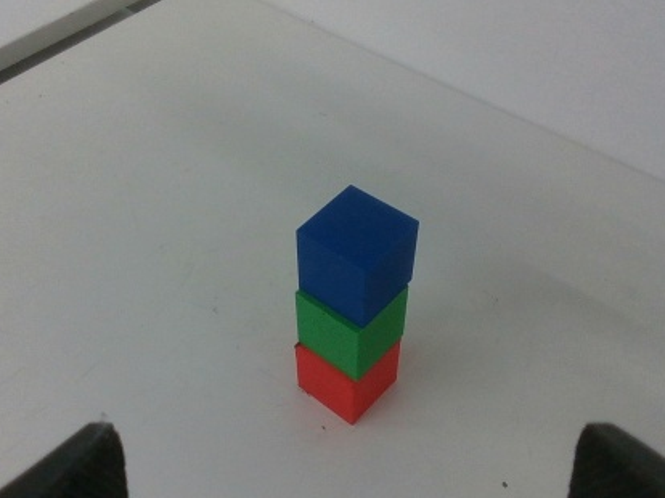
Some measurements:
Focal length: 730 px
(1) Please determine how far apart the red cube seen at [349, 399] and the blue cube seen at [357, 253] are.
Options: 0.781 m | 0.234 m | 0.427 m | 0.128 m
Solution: 0.128 m
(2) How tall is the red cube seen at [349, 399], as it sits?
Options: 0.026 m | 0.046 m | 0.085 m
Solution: 0.046 m
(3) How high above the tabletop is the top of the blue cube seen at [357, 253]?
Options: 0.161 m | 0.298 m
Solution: 0.161 m
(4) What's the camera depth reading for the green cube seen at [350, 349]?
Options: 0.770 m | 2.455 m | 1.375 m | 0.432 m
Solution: 0.432 m
